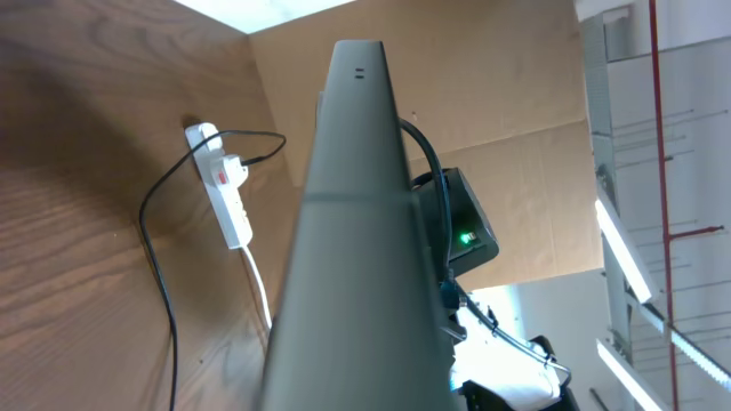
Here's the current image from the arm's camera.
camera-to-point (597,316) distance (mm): 3552
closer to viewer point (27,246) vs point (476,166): point (27,246)
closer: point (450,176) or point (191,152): point (450,176)
